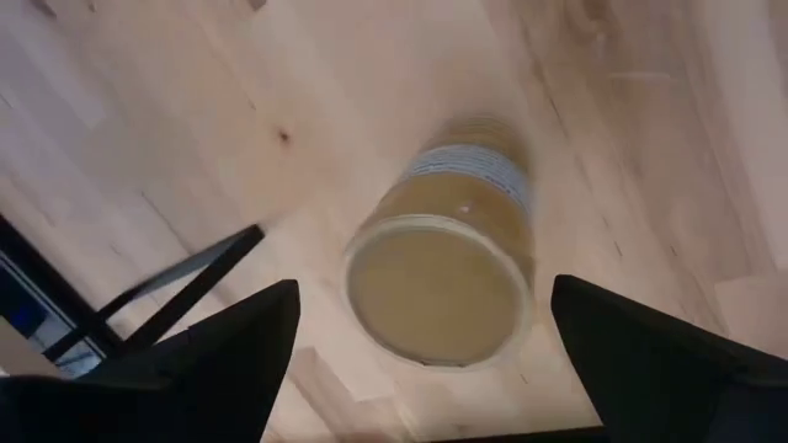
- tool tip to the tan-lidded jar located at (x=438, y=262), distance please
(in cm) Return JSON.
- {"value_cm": 0.9}
